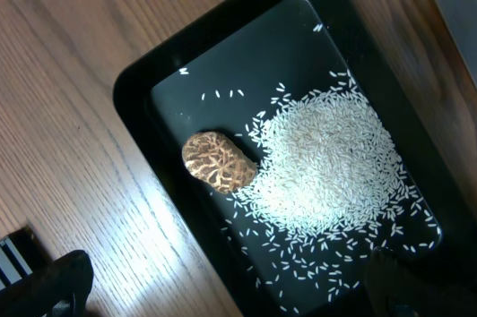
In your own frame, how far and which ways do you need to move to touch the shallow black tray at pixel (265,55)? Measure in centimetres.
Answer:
right: 3.2 centimetres / up: 4.5 centimetres / forward: 19.0 centimetres
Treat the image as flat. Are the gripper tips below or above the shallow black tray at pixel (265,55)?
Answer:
below
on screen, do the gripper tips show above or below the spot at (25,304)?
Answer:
above
